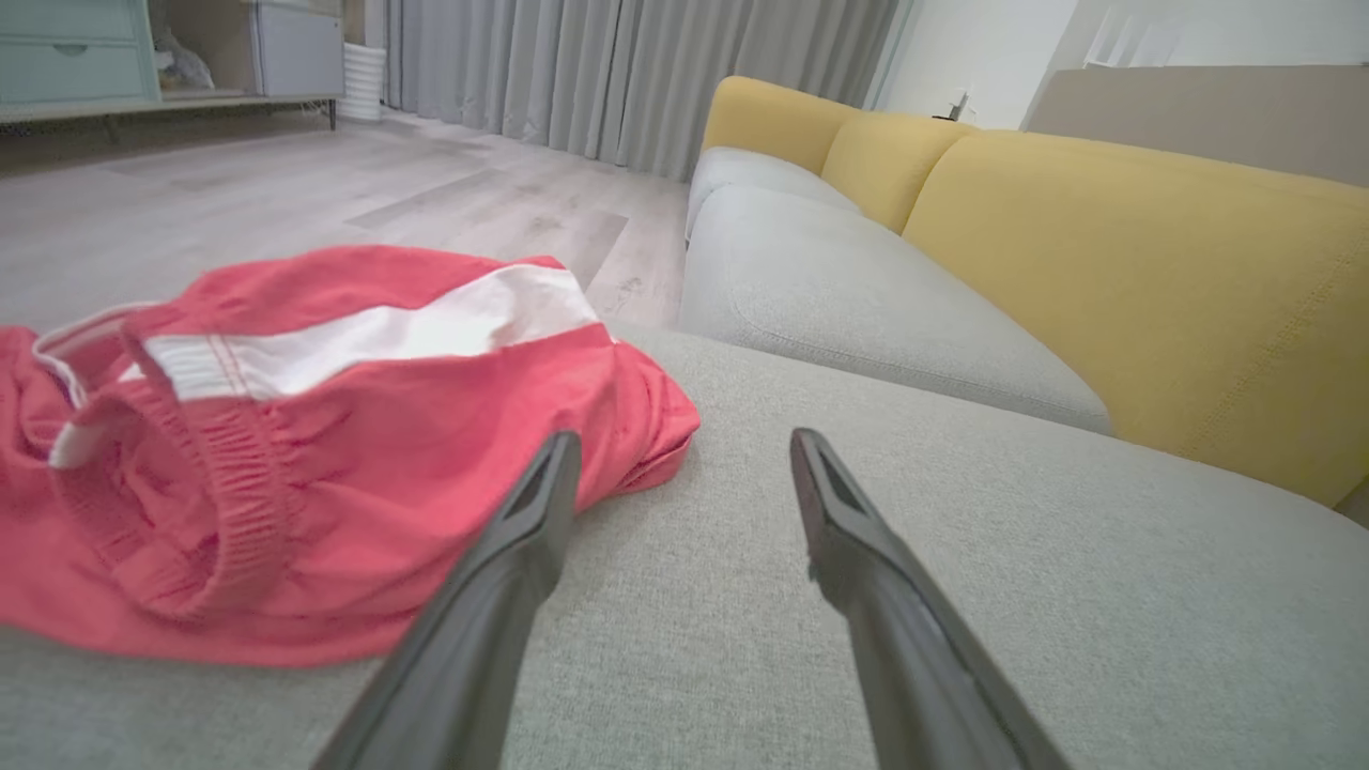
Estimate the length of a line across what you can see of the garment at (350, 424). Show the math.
Actual span ≈ 15.0 cm
Endpoints: (350, 247), (350, 659)
Apparent span = 659 - 247 = 412 px
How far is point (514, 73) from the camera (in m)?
3.223
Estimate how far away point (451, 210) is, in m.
1.833
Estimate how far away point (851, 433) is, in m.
0.353
